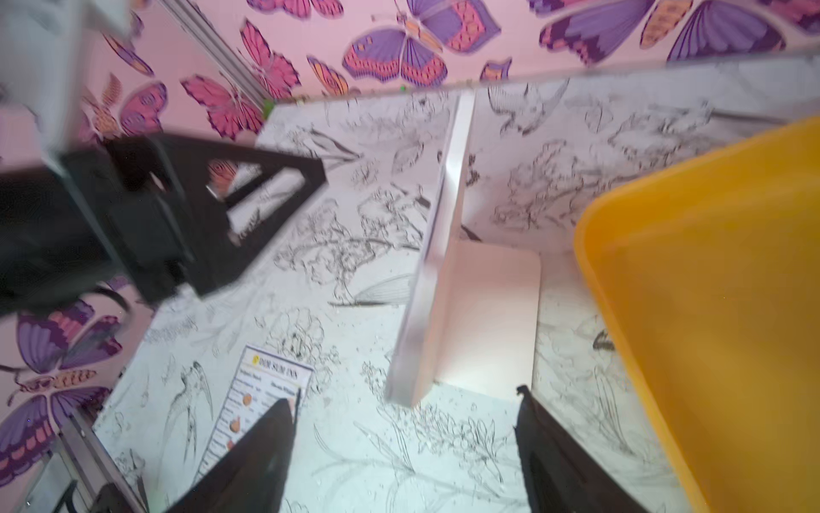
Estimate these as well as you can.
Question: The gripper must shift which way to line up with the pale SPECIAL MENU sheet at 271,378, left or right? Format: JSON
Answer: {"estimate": "left"}

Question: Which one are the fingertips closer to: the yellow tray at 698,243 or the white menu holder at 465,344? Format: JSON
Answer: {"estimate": "white menu holder"}

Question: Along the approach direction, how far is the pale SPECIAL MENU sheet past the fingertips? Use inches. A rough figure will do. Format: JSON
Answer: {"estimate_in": 9}

